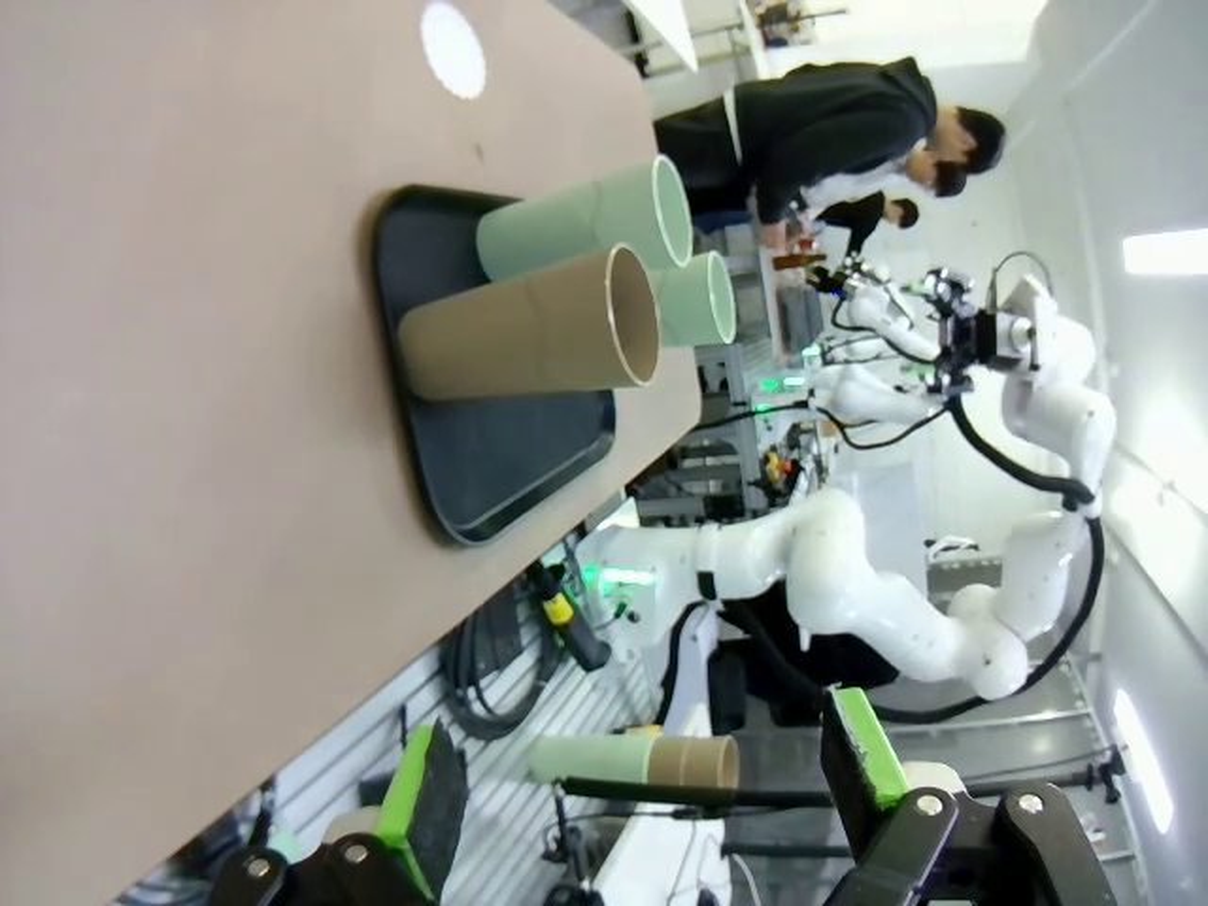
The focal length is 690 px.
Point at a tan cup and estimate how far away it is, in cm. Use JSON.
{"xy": [572, 325], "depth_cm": 37.3}
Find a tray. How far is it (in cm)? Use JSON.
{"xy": [487, 457], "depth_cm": 52.8}
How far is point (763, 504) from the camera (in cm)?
239.8
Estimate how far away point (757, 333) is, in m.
2.75
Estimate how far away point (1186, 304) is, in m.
2.25
